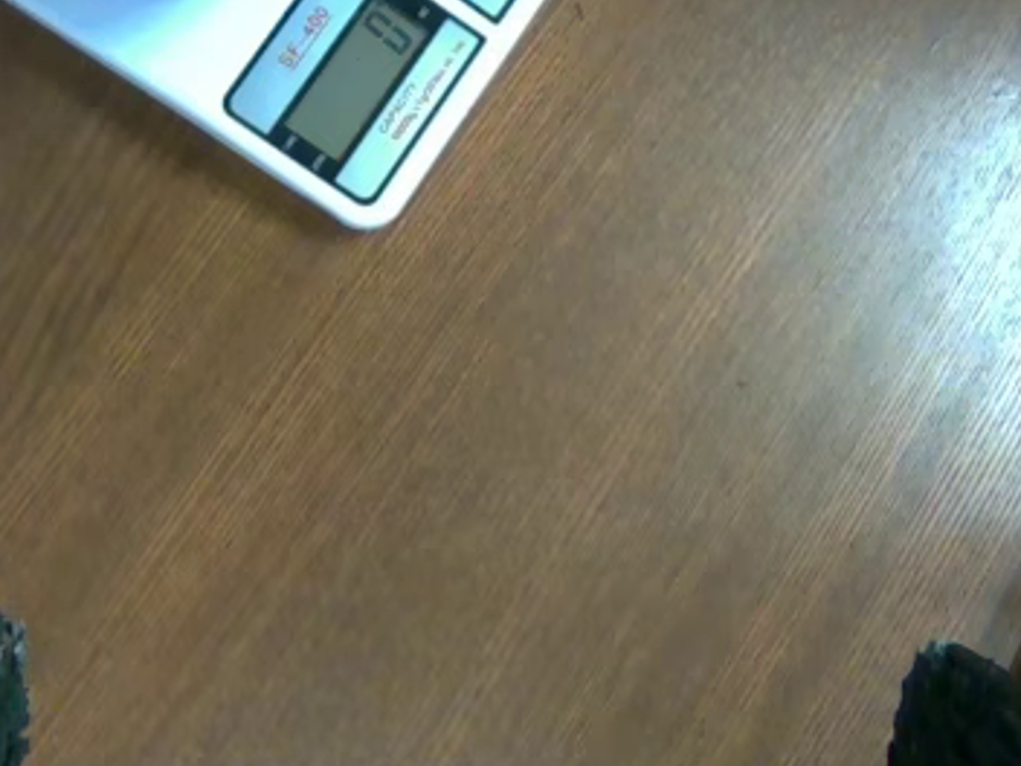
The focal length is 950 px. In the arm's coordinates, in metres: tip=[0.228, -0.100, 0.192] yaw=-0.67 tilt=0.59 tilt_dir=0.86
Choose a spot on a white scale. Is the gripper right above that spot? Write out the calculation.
White scale: at (323, 47)
Spot straight below the gripper: (454, 547)
Error right in the image: about -0.043 m
Error up in the image: about 0.155 m
Image right, in the arm's axes = (cos(yaw), sin(yaw)) = (cos(-0.67), sin(-0.67)) = (0.784, -0.621)
Image up, in the arm's axes = (-sin(yaw), cos(yaw)) = (0.621, 0.784)
Move = error right * image right + error up * image up = -0.043 * (0.784, -0.621) + 0.155 * (0.621, 0.784) = (0.063, 0.148) m
Target = tip + move = (0.228, -0.100) + (0.063, 0.148) = (0.291, 0.048) m
Distance to move = sqrt(0.063^2 + 0.148^2) = 0.161 m
Lined up (within 0.02 m)? 0.161 >= 0.02, so no
